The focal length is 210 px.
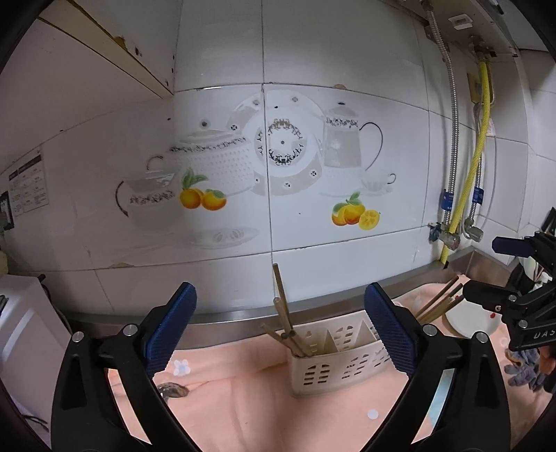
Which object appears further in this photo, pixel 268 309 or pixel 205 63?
pixel 268 309

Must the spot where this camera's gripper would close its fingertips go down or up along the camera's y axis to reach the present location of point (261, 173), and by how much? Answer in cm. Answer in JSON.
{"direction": "up", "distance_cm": 10.5}

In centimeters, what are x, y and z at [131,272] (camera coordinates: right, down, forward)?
(-24.9, 8.0, 29.0)

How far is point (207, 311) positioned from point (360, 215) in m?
0.31

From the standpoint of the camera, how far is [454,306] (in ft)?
0.67

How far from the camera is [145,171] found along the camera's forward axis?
24.8 cm

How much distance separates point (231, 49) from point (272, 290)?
1.264 ft

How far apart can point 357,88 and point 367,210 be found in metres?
0.21

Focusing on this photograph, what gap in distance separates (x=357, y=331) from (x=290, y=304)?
0.13m

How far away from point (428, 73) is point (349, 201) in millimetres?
349

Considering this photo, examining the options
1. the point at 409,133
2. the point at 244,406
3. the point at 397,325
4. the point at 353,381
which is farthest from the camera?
the point at 409,133

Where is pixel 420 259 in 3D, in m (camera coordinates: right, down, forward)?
(0.338, 0.084, 0.432)

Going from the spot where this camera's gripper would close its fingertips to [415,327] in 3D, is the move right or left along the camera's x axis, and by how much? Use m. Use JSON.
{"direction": "right", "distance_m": 0.055}

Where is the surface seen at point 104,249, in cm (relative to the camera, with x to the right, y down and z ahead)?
(-29.1, 4.0, 26.4)

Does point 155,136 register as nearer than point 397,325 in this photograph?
No

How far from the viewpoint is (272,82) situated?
0.810ft

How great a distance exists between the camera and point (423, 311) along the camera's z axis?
0.838ft

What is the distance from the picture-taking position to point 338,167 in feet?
1.02

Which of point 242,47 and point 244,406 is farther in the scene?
point 244,406

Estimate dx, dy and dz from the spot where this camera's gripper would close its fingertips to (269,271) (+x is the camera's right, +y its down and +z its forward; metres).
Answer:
(-0.017, 0.041, 0.214)

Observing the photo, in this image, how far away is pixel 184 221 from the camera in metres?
0.29

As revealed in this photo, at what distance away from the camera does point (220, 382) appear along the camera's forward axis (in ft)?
0.99

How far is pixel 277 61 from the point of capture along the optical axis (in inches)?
9.29

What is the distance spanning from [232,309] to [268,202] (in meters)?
0.20

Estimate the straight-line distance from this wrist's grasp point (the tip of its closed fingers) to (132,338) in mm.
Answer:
92

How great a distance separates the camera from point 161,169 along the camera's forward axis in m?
0.25

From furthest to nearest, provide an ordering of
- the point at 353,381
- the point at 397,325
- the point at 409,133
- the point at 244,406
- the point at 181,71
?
the point at 409,133 > the point at 353,381 > the point at 244,406 > the point at 181,71 > the point at 397,325
